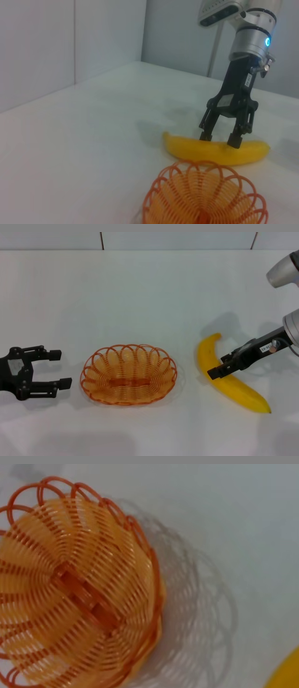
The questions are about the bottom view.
est. distance the basket at <62, 618> to the surface at <289, 482>	7.0 in
est. distance the surface at <279, 654> to the surface at <92, 467>	9.0 in
est. distance the surface at <40, 669> to the surface at <104, 589>	2.6 in
est. distance the surface at <112, 649> to the surface at <121, 673>	2.2 in
sensor-to-basket at <62, 618> distance	12.2 in
the surface at <92, 467> or the surface at <289, 482> farther away	the surface at <92, 467>
